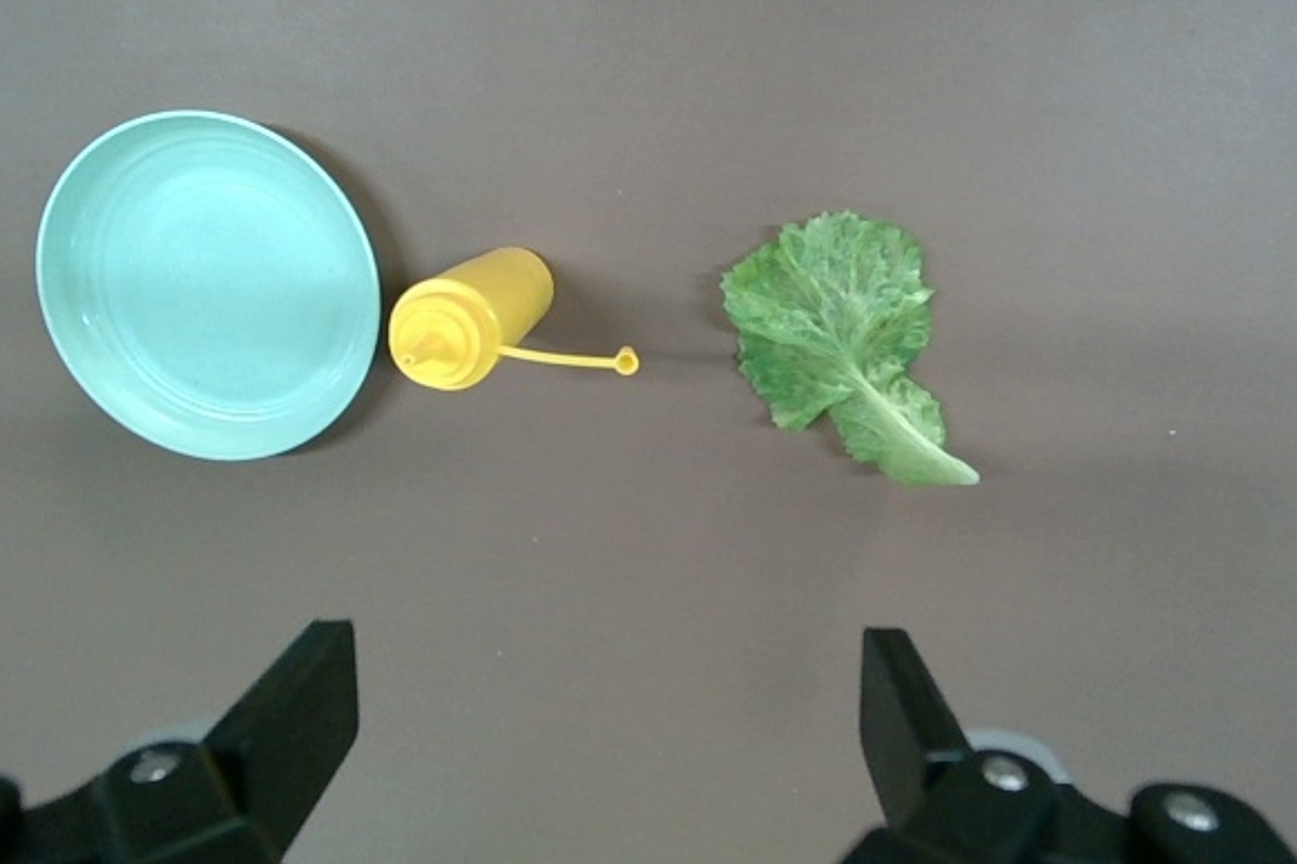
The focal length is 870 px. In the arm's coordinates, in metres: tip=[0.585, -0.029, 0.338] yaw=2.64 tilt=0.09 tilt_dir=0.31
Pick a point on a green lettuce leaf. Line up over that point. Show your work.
Green lettuce leaf: pixel (829, 311)
Spot straight below the gripper: (683, 329)
Gap right in the image ≈ 0.080 m
Gap up in the image ≈ 0.013 m
Image right, in the arm's axes = (cos(yaw), sin(yaw)) = (cos(2.64), sin(2.64)) = (-0.877, 0.481)
Image up, in the arm's axes = (-sin(yaw), cos(yaw)) = (-0.481, -0.877)
Move = gap right × image right + gap up × image up = 0.080 × (-0.877, 0.481) + 0.013 × (-0.481, -0.877) = (-0.076, 0.027) m
Goal = tip + move = (0.585, -0.029) + (-0.076, 0.027) = (0.509, -0.002) m
Length of the move = √((-0.076)² + 0.027²) = 0.081 m
Already lined up (within 0.02 m)? 0.081 ≥ 0.02, so no
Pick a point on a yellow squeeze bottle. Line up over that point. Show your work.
Yellow squeeze bottle: pixel (456, 322)
Spot straight below the gripper: (683, 329)
Gap right in the image ≈ -0.086 m
Gap up in the image ≈ 0.030 m
Image right, in the arm's axes = (cos(yaw), sin(yaw)) = (cos(2.64), sin(2.64)) = (-0.877, 0.481)
Image up, in the arm's axes = (-sin(yaw), cos(yaw)) = (-0.481, -0.877)
Move = gap right × image right + gap up × image up = -0.086 × (-0.877, 0.481) + 0.030 × (-0.481, -0.877) = (0.061, -0.068) m
Goal = tip + move = (0.585, -0.029) + (0.061, -0.068) = (0.646, -0.097) m
Length of the move = √(0.061² + (-0.068)²) = 0.091 m
Already lined up (within 0.02 m)? 0.091 ≥ 0.02, so no
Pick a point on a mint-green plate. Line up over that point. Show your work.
Mint-green plate: pixel (208, 282)
Spot straight below the gripper: (683, 329)
Gap right in the image ≈ -0.278 m
Gap up in the image ≈ 0.030 m
Image right, in the arm's axes = (cos(yaw), sin(yaw)) = (cos(2.64), sin(2.64)) = (-0.877, 0.481)
Image up, in the arm's axes = (-sin(yaw), cos(yaw)) = (-0.481, -0.877)
Move = gap right × image right + gap up × image up = -0.278 × (-0.877, 0.481) + 0.030 × (-0.481, -0.877) = (0.229, -0.160) m
Goal = tip + move = (0.585, -0.029) + (0.229, -0.160) = (0.814, -0.189) m
Length of the move = √(0.229² + (-0.160)²) = 0.279 m
Already lined up (within 0.02 m)? 0.279 ≥ 0.02, so no
